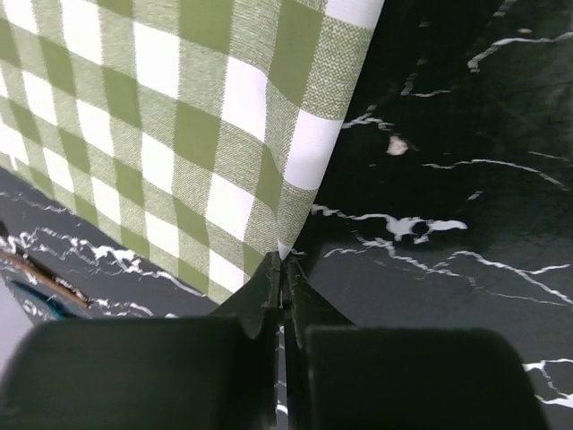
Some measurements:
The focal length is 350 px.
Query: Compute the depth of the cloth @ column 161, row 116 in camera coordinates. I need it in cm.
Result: About 16.1 centimeters.
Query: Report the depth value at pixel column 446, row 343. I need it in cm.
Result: About 3.3 centimeters.
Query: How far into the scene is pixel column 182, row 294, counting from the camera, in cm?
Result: About 23.6 centimeters.
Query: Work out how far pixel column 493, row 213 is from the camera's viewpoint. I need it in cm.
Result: About 11.2 centimeters.
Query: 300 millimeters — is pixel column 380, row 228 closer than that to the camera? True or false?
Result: True.
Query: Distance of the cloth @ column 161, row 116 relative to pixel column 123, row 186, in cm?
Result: About 6.5 centimeters.
